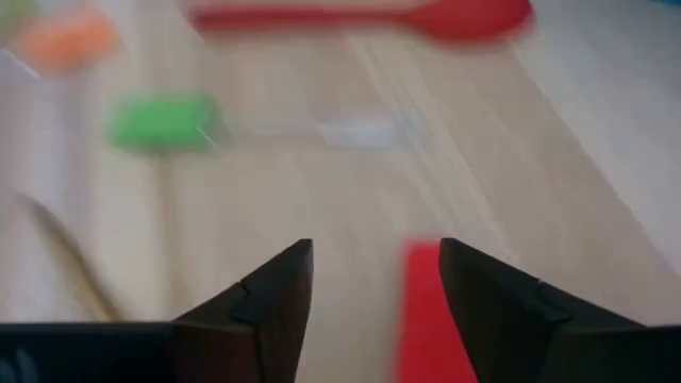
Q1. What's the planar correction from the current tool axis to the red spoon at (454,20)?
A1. 0.048 meters to the right / 0.077 meters up

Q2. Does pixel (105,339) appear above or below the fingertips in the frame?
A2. below

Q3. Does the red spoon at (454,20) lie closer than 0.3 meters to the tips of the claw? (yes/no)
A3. yes

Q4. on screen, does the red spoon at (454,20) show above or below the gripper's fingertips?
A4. above

